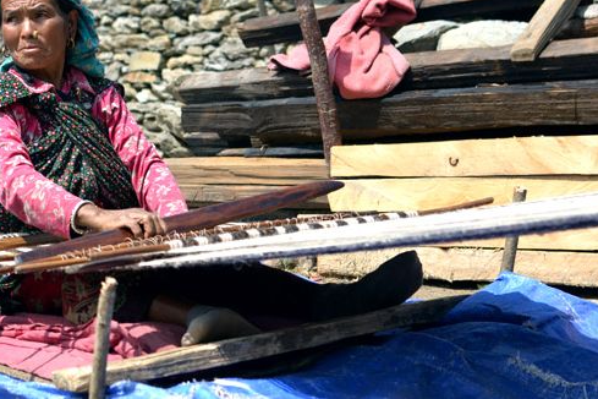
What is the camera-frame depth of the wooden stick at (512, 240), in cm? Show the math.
Edge pixels: (520, 187), (506, 272)
Actual span across the view ≈ 35.7 cm
Span in the image = √((520 − 506)² + (272 − 187)²) = 86 px
Focal length ≈ 1050 px
Depth = focal length × actual span / span in the image = 1050 × 35.7 / 86 = 435.9 cm
